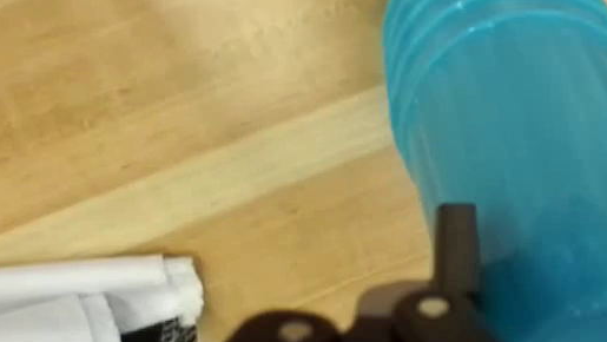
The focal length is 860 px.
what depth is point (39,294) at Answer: About 36.6 cm.
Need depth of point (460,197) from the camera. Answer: I'd say 17.6 cm.
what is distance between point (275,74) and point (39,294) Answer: Somewhere around 12.8 cm.
